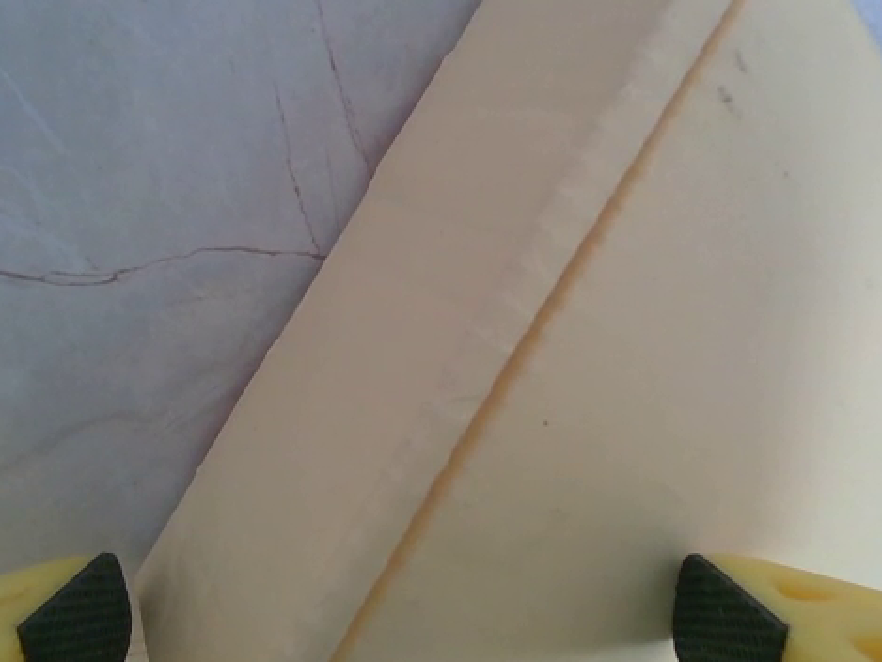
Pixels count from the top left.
> How far from the camera would you say the pale yellow flat cardboard box at pixel (x=704, y=331) is (metres)? Roughly is fine.
0.08 m or so.
> The pale yellow flat cardboard box at pixel (x=704, y=331): lateral and vertical shift needed to align the TCP (metres)? Roughly is fine.
You'd go 0.03 m to the right and 0.03 m up.
